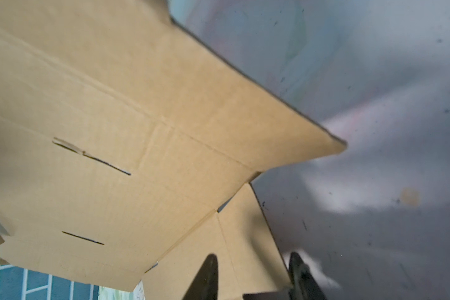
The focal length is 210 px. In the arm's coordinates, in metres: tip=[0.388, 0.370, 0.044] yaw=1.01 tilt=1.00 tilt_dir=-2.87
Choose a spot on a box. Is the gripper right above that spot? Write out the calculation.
Box: pixel (109, 130)
Going straight down, the gripper lands at: (262, 257)
Error right in the picture ≈ -0.031 m
Error up in the picture ≈ 0.053 m
Picture right, in the arm's axes = (cos(yaw), sin(yaw)) = (cos(1.01), sin(1.01)) = (0.532, 0.847)
Picture up, in the arm's axes = (-sin(yaw), cos(yaw)) = (-0.847, 0.532)
Move = error right × picture right + error up × picture up = -0.031 × (0.532, 0.847) + 0.053 × (-0.847, 0.532) = (-0.061, 0.002) m
Goal = tip + move = (0.388, 0.370) + (-0.061, 0.002) = (0.327, 0.372) m
Distance to move = √((-0.061)² + 0.002²) = 0.061 m
Lined up (within 0.02 m)? 0.061 ≥ 0.02, so no
